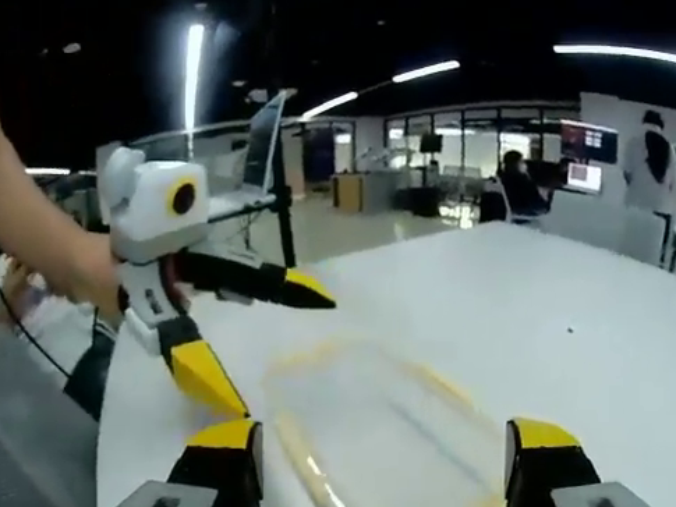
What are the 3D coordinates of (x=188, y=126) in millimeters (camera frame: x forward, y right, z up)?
(4517, -2761, 2343)

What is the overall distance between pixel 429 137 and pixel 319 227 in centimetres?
227.9

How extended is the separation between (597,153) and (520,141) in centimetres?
253.9

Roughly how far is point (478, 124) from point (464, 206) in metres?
1.677

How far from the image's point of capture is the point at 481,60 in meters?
3.352

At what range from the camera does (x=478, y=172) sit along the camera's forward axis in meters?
4.577

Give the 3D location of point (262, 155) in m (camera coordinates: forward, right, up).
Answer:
(0.661, -0.183, 0.234)

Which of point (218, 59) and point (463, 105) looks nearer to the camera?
point (218, 59)

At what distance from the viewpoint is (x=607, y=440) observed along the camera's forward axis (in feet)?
0.448

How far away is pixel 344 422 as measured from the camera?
9.21 inches

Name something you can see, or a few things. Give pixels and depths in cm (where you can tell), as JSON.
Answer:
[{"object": "chair", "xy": [14, 429]}, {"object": "container", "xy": [378, 445], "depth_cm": 20.6}]

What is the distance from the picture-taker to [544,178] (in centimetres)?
321.8

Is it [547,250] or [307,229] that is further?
[307,229]

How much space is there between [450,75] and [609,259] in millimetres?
5225

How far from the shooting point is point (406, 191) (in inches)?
191.79

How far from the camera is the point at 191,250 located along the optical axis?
222 millimetres

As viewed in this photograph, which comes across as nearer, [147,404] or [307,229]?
[147,404]

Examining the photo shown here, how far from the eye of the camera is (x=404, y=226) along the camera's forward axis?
4.116m
